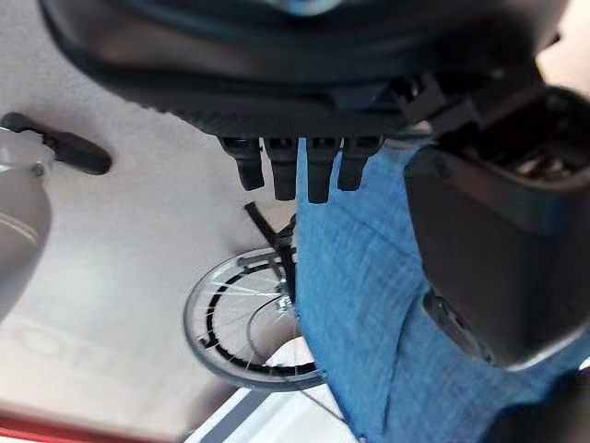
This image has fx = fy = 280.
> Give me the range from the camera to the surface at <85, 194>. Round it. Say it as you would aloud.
twenty-six inches
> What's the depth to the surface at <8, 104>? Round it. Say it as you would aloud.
twenty inches
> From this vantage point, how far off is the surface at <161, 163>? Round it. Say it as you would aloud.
twenty-seven inches
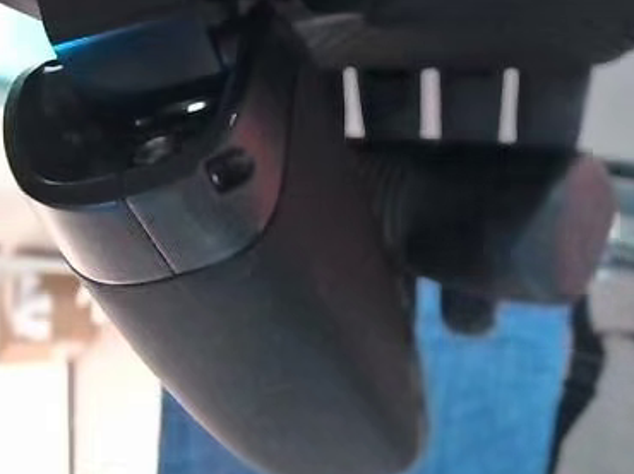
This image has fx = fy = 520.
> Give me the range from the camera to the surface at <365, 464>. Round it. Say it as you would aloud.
four inches
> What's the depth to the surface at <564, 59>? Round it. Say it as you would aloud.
three inches
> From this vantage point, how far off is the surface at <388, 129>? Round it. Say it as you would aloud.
five inches
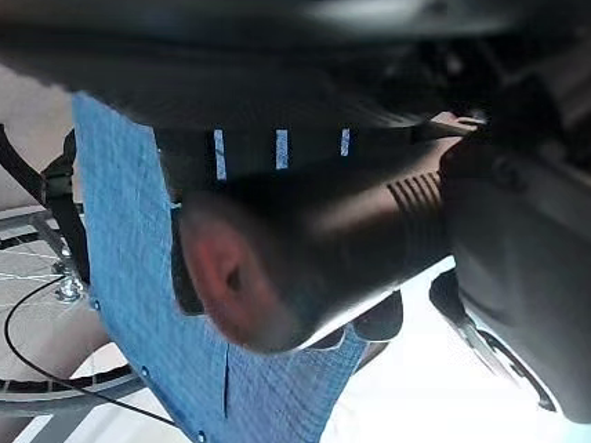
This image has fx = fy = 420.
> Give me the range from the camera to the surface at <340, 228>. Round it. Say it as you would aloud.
three inches
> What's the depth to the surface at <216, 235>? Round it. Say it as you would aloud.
three inches
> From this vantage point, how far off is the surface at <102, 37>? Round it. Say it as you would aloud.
two inches
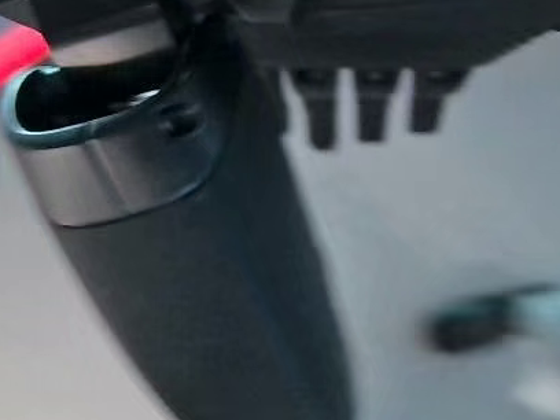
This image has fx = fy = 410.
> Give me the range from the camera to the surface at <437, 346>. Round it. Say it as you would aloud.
twenty-two inches
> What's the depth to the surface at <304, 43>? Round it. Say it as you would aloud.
three inches
